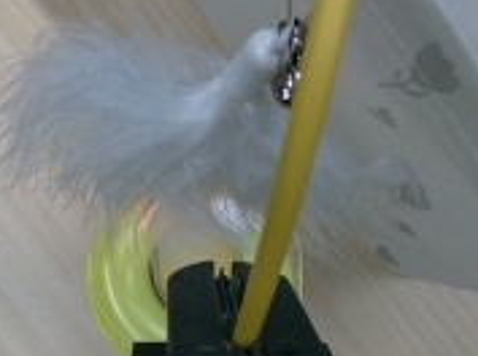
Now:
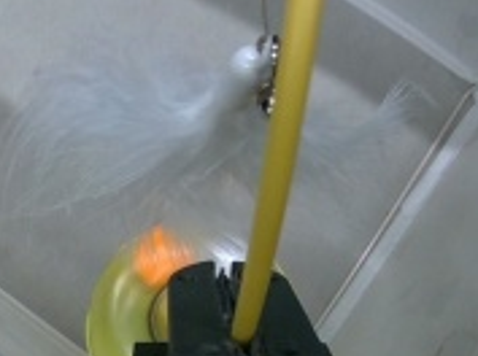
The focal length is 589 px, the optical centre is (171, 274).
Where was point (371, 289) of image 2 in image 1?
out of view
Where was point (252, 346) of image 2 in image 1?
on the gripper
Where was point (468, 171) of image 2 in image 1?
out of view
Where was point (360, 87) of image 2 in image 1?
out of view
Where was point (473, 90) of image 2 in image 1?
out of view
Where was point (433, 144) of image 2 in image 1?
out of view
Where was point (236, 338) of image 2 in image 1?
on the gripper
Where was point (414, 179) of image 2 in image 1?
out of view
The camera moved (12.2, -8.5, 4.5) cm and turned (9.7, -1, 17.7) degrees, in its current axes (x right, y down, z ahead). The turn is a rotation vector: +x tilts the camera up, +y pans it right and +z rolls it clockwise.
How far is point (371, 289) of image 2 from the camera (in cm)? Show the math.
In image 1: out of view, so can't triangulate
Estimated depth ≈ 32.5 cm
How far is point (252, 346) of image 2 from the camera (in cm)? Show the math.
In image 1: it moves with the camera, so can't triangulate
Estimated depth ≈ 8.8 cm
